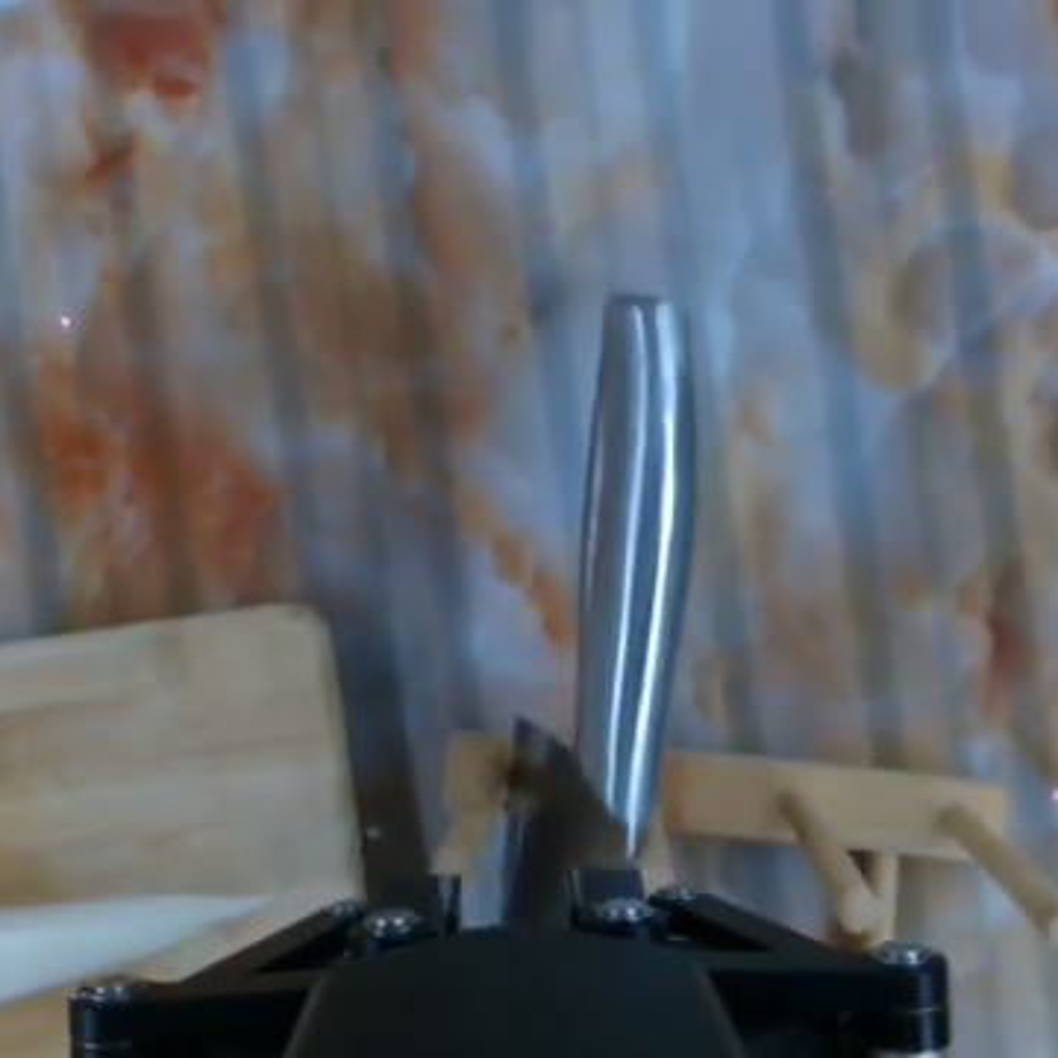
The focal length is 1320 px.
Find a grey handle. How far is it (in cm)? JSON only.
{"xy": [642, 451], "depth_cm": 29.8}
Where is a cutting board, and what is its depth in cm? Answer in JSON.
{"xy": [107, 762], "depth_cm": 38.2}
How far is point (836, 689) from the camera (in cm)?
38.7
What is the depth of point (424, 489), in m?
0.392
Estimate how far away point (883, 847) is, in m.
0.373
